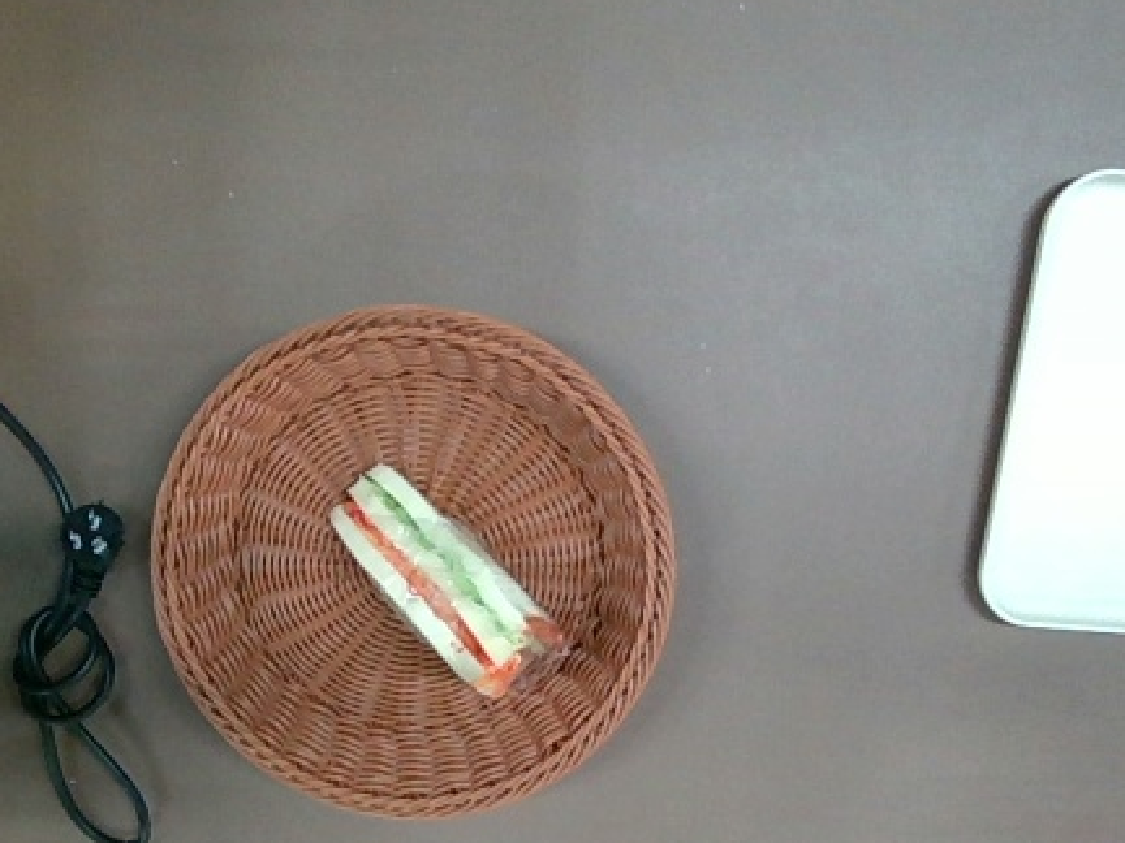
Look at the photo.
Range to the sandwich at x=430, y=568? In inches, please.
The sandwich at x=430, y=568 sits about 20.8 inches away.
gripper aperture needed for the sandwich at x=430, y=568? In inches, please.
About 2.2 inches.
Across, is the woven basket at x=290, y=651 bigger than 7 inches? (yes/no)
Yes
